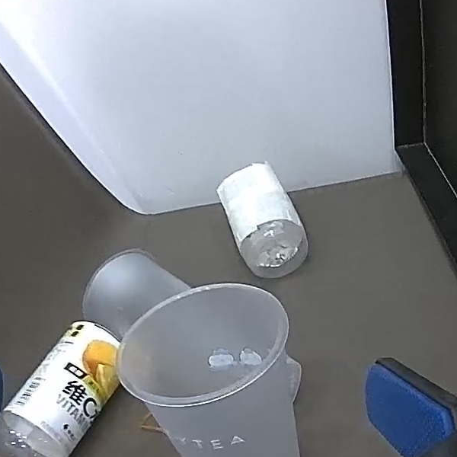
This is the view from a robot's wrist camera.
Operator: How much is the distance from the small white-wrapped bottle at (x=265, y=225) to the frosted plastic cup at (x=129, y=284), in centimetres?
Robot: approximately 13 centimetres
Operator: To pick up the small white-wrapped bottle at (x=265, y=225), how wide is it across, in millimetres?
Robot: approximately 60 millimetres
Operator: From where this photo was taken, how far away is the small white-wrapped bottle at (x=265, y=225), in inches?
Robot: approximately 19 inches
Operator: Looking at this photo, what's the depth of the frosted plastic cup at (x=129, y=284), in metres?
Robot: approximately 0.47 metres
